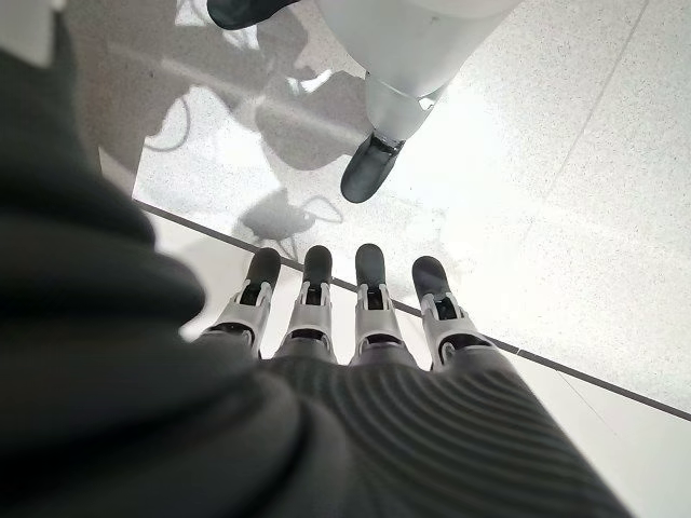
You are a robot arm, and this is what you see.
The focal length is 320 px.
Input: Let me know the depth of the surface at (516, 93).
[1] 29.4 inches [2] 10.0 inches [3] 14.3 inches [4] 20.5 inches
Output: [4]
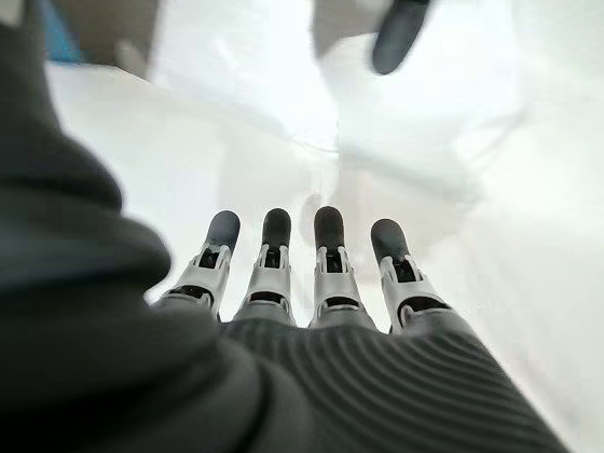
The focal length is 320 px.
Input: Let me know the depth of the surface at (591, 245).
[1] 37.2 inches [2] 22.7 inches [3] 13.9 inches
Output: [2]
